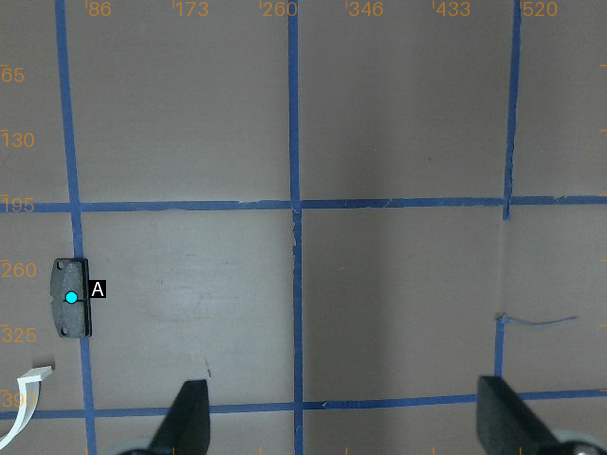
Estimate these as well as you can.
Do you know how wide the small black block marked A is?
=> approximately 42mm
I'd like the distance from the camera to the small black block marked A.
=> approximately 481mm
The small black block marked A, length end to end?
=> approximately 89mm
